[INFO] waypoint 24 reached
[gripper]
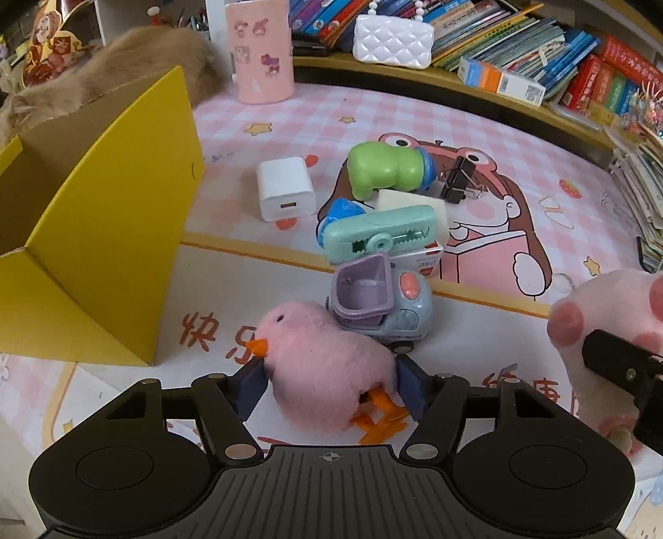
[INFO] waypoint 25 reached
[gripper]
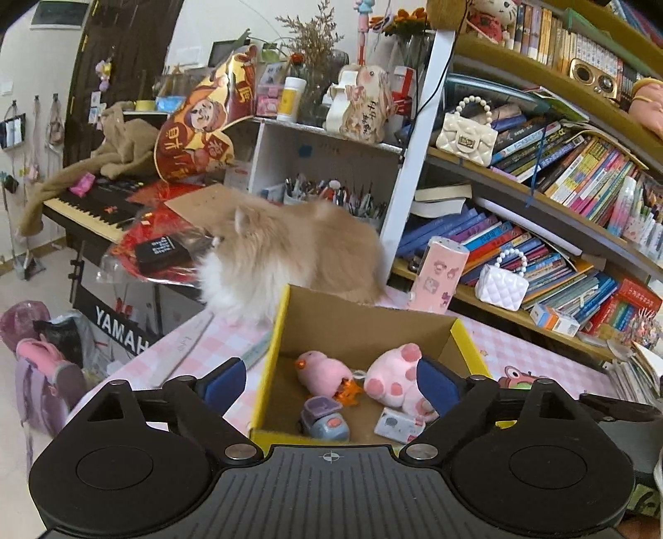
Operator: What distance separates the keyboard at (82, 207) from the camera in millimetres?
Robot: 678 mm
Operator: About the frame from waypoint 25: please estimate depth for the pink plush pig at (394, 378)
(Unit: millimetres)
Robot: 355 mm
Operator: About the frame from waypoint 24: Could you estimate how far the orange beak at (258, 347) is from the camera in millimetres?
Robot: 137 mm
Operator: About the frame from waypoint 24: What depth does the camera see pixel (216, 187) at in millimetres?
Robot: 269 mm
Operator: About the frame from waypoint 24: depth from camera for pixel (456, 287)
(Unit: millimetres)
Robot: 210 mm
